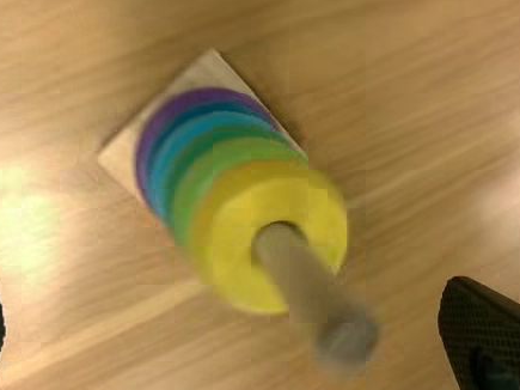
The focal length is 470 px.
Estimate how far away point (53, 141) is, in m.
0.26
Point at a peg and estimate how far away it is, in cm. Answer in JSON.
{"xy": [303, 282], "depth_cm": 10.7}
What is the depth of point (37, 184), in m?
0.26
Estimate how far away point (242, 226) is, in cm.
13.2
